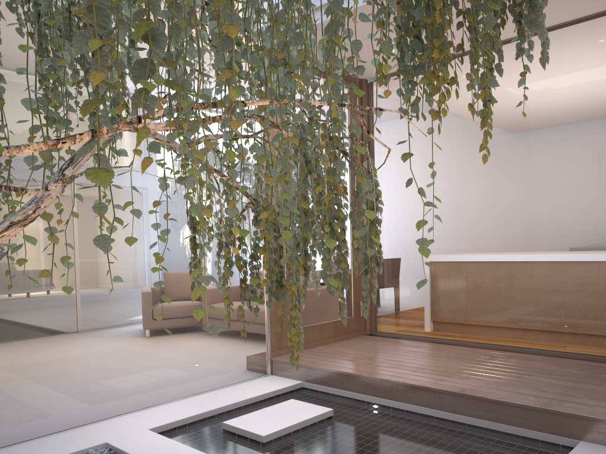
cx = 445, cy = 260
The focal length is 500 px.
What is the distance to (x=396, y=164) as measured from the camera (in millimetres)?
4616

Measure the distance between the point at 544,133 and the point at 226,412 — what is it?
295 centimetres

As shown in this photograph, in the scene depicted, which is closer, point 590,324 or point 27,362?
point 27,362

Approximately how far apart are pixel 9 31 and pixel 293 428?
265cm

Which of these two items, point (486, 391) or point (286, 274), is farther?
point (486, 391)

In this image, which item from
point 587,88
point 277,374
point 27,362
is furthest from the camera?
point 277,374

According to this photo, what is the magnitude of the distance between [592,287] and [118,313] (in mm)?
3132

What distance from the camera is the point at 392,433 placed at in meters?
2.81

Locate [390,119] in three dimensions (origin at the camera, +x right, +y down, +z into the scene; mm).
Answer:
(-512, -1315, 4638)

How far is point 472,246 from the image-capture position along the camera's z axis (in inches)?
164

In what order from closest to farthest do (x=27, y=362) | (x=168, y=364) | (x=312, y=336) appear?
(x=27, y=362), (x=168, y=364), (x=312, y=336)

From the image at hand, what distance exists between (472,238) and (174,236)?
2.21 m

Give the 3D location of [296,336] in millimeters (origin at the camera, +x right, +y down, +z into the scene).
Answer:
(-459, 238, 1569)

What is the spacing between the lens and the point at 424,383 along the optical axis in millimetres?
3131

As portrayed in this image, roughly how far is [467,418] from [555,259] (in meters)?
1.44

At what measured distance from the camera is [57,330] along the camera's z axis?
111 inches

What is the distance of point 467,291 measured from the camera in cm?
422

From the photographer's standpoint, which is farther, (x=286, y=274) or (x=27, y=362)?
(x=27, y=362)

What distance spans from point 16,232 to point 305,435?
2.20 metres

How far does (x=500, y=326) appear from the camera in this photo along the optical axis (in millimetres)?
4050

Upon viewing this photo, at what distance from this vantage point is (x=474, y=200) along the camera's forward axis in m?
4.14

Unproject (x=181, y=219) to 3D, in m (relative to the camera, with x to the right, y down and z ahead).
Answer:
(-1.79, -0.28, 3.39)

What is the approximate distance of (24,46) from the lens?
117cm
